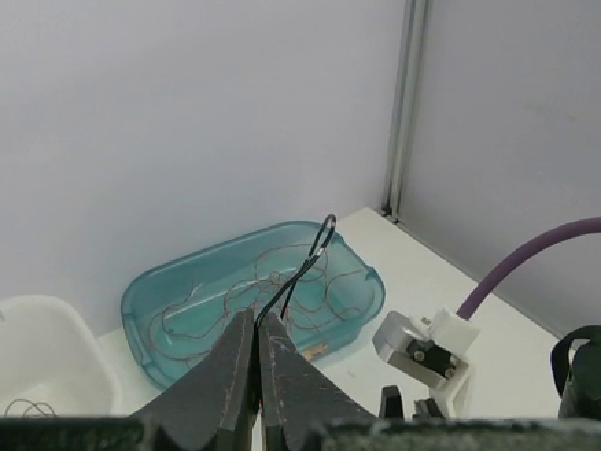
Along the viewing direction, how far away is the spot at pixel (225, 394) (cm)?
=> 8.5 cm.
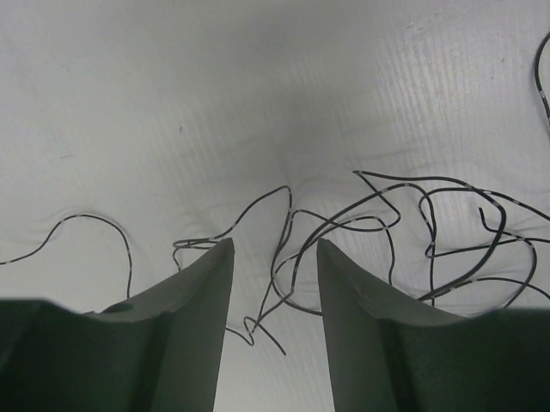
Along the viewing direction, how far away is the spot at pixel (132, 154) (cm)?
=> 20.4 cm.
